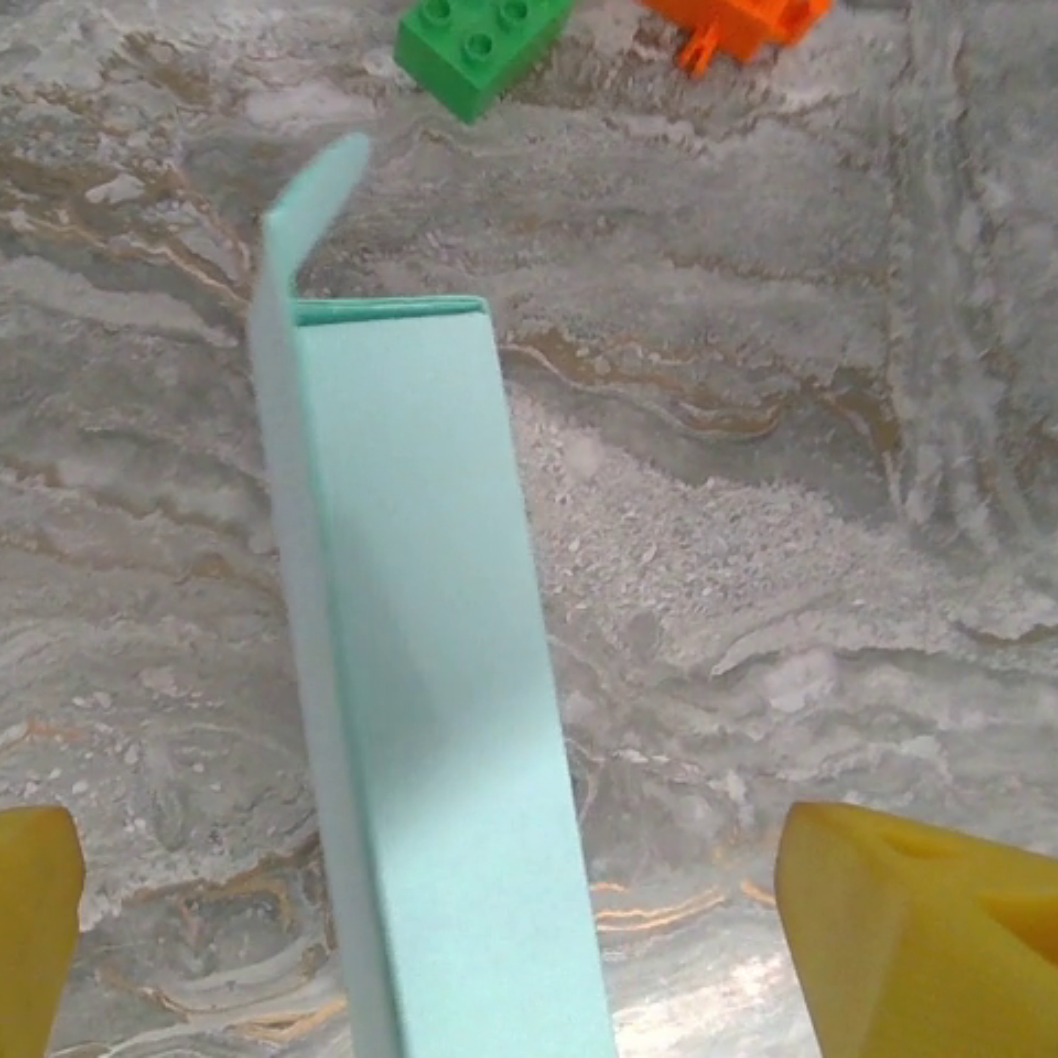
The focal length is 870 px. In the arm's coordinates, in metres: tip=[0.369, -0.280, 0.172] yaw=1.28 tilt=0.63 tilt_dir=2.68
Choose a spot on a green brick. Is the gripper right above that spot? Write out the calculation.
Green brick: at (463, 49)
Where the gripper would land: (392, 802)
Error right in the picture ≈ 0.026 m
Error up in the picture ≈ 0.197 m
Picture right, in the arm's axes = (cos(yaw), sin(yaw)) = (cos(1.28), sin(1.28)) = (0.287, 0.958)
Picture up, in the arm's axes = (-sin(yaw), cos(yaw)) = (-0.958, 0.287)
Move = error right * picture right + error up * picture up = 0.026 * (0.287, 0.958) + 0.197 * (-0.958, 0.287) = (-0.181, 0.081) m
Target = tip + move = (0.369, -0.280) + (-0.181, 0.081) = (0.188, -0.199) m
Length of the move = sqrt((-0.181)^2 + 0.081^2) = 0.198 m
Lined up (within 0.02 m)? 0.198 >= 0.02, so no
